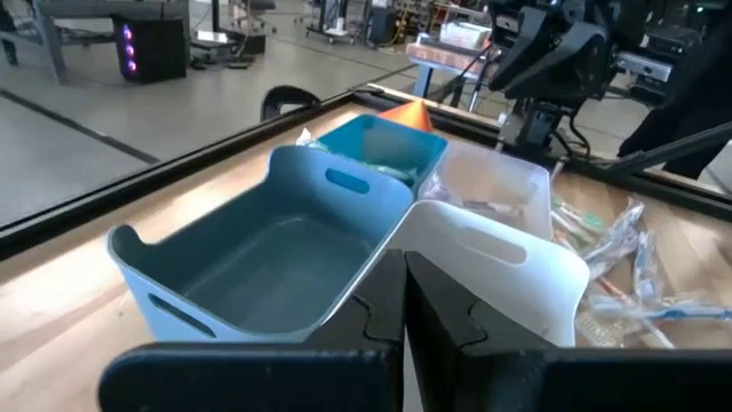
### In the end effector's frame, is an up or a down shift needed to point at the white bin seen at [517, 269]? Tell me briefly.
Go down.

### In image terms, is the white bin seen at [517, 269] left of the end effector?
No

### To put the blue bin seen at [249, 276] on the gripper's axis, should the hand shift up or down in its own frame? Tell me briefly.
You'd move down.

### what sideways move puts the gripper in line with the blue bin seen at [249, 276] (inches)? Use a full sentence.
The side offset from the fingertips to the blue bin seen at [249, 276] works out to 4.3 inches left.

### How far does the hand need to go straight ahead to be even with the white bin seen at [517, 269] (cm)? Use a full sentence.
The white bin seen at [517, 269] lies ahead of the gripper tips, along the gripper axis, by 17.2 centimeters.

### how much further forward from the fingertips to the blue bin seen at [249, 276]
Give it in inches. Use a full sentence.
The along-axis distance from the fingertips to the blue bin seen at [249, 276] works out to 7.0 inches.

